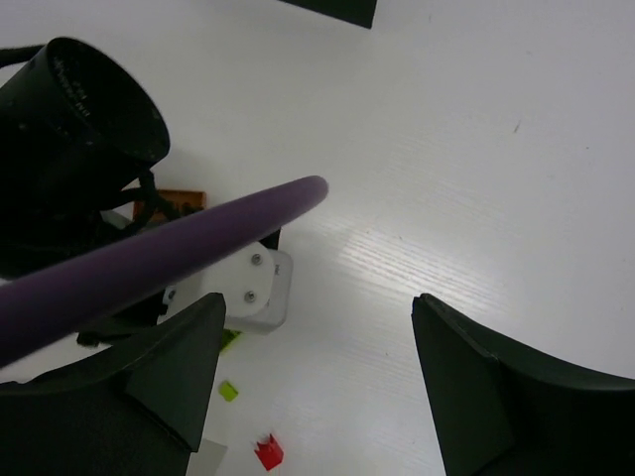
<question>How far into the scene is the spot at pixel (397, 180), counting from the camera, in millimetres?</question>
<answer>366</answer>
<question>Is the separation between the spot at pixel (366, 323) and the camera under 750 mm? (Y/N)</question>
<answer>Y</answer>
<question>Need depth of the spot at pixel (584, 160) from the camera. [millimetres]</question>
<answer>367</answer>
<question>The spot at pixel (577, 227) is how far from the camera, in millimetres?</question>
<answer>365</answer>
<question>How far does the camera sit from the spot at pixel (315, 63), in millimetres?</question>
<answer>368</answer>
